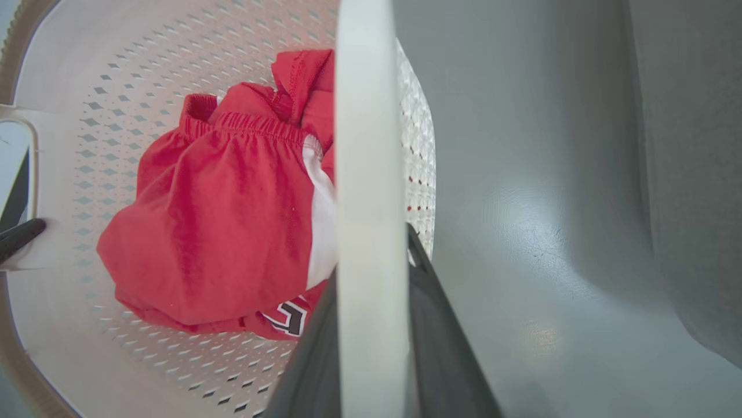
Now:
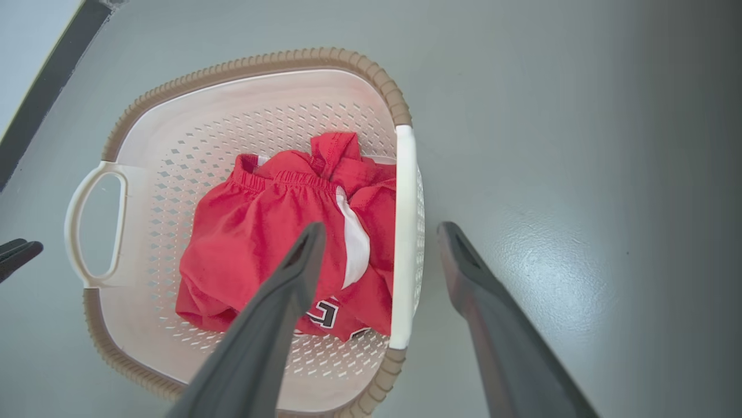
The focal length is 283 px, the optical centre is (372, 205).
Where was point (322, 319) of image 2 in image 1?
[286, 326]
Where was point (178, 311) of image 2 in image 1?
[118, 298]
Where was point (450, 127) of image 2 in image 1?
[484, 49]
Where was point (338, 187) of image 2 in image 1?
[309, 136]
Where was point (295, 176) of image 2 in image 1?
[243, 120]
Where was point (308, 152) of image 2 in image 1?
[272, 85]
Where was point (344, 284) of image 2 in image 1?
[309, 284]
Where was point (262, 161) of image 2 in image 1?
[219, 104]
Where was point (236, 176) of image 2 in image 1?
[181, 124]
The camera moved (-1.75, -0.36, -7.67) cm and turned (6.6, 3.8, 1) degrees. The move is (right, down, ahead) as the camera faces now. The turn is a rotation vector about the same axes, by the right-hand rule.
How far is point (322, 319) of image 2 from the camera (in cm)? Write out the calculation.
In image 1: (286, 326)
Lens distortion: small
With the camera's turn undone = (286, 326) rotated by (-6.6, -3.8, -1) degrees = (262, 372)
Disparity in x = 262 - 322 = -60 px
Pixels from centre = 262 - 372 = -110 px
Depth = (focal length * move right - pixels from centre * move ahead) / disparity = (283 * (-1.75) - (-110) * (-7.67)) / (-60) = (-495.25 - 843.7) / (-60) = -1338.95 / (-60) = 22.3 cm
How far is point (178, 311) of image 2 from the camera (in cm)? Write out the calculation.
In image 1: (118, 298)
Lens distortion: too large to triangulate
Depth by eye: about 24.3 cm
